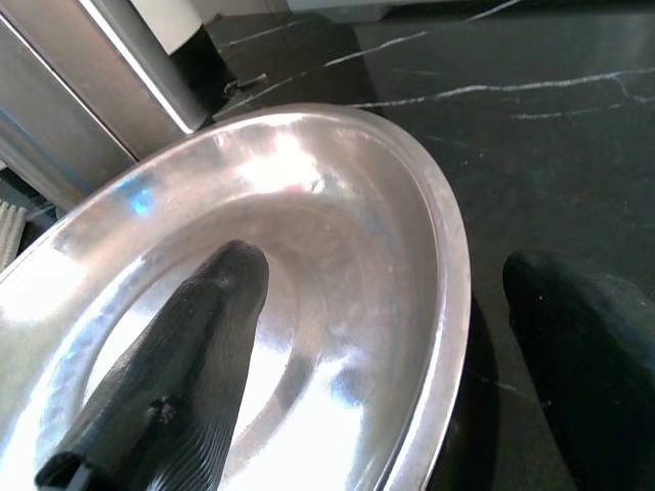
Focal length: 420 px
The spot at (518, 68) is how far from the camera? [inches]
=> Approx. 7.5 in
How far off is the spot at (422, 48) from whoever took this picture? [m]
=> Approx. 0.241 m
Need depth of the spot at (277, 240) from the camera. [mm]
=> Approx. 165 mm
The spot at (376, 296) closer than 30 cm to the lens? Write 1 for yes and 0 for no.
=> 1
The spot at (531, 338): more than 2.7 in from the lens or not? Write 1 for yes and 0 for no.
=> 1
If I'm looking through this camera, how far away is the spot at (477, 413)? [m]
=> Approx. 0.101 m
